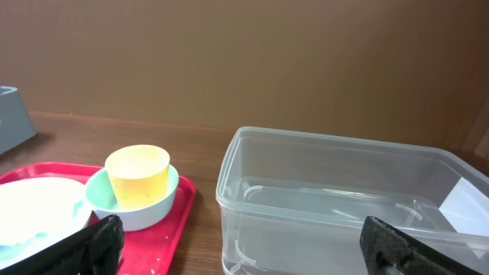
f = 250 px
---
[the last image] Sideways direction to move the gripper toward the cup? left
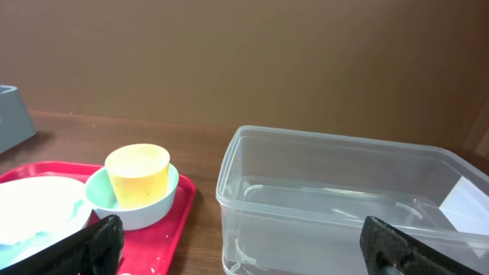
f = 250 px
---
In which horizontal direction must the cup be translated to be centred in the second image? right
